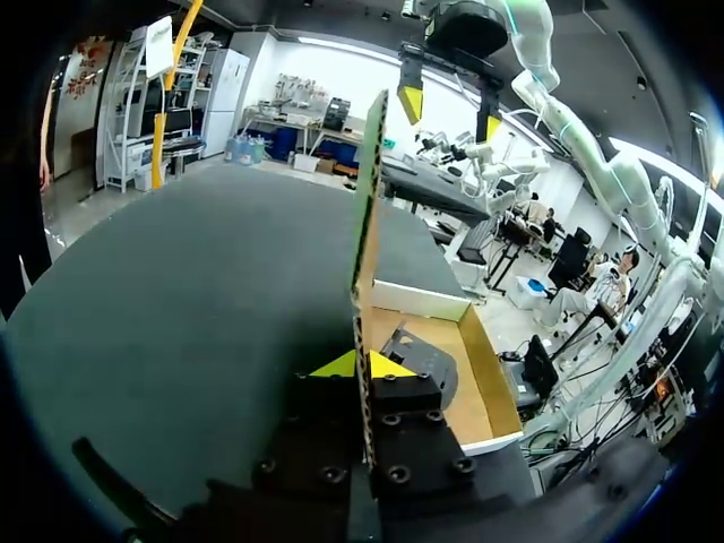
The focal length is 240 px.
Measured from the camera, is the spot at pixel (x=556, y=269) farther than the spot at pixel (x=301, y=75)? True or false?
false

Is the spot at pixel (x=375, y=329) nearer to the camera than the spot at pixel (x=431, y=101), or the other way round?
spot at pixel (x=375, y=329)

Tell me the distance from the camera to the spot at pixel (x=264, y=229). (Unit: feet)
1.2

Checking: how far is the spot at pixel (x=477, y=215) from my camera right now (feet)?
4.4

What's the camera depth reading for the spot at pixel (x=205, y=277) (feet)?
0.8

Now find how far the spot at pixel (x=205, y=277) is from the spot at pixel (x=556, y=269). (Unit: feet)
10.7

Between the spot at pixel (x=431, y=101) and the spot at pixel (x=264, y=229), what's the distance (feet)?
16.1

